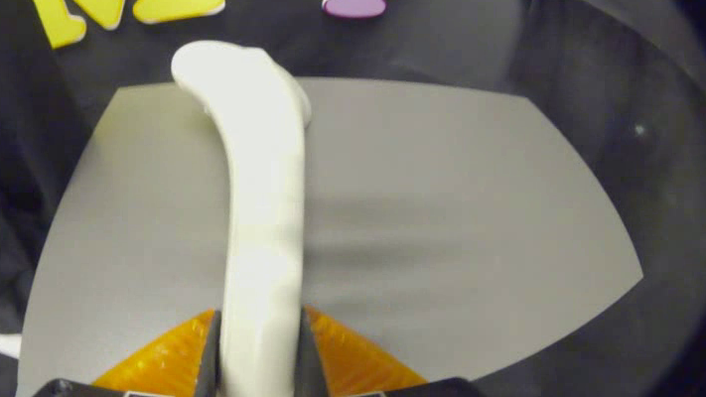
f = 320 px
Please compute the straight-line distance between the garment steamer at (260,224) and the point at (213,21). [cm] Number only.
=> 52.8
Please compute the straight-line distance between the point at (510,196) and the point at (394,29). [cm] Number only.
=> 55.2
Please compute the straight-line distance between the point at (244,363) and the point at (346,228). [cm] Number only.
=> 11.0
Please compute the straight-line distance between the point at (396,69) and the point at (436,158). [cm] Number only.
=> 54.1
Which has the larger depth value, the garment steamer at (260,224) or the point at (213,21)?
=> point at (213,21)
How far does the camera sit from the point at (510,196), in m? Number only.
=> 0.244
